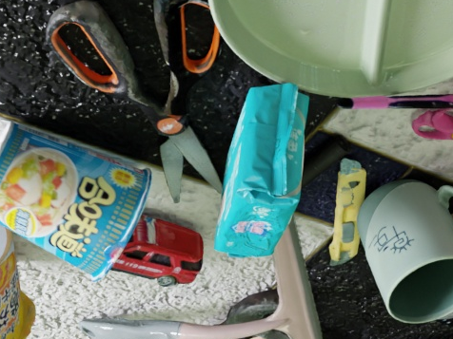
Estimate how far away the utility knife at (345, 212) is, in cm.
79.9
